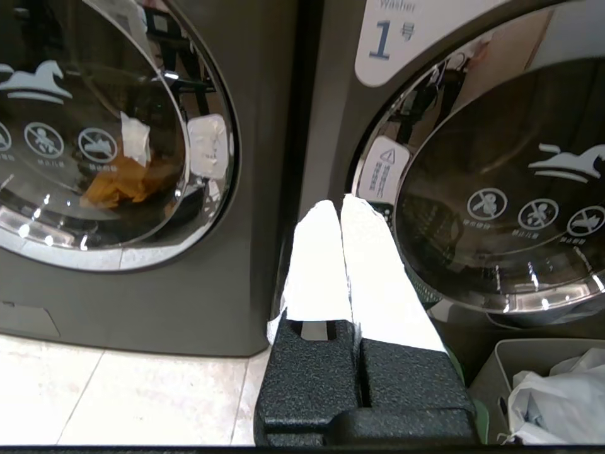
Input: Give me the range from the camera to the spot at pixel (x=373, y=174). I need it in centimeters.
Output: Around 56.1 centimeters.
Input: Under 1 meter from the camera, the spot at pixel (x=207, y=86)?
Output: yes
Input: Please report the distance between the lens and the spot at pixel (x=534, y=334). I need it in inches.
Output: 29.7 inches, roughly.
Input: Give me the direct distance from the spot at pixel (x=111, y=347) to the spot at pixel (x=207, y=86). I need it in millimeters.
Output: Estimated: 697 millimeters.
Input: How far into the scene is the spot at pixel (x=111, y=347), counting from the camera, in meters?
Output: It's roughly 0.944 meters from the lens.
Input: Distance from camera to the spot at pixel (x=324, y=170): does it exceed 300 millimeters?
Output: yes
